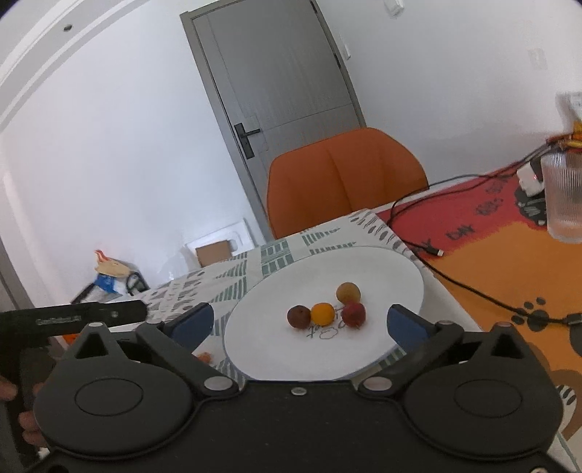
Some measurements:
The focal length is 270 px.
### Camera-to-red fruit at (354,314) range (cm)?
25.0 cm

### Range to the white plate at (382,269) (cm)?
29.4 cm

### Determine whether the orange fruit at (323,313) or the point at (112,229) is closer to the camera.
the orange fruit at (323,313)

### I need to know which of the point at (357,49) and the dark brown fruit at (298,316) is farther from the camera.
the point at (357,49)

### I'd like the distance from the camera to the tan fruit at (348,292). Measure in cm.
28.5 cm

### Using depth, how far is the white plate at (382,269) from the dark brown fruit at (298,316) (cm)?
10.6 cm

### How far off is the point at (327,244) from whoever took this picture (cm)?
46.6 cm

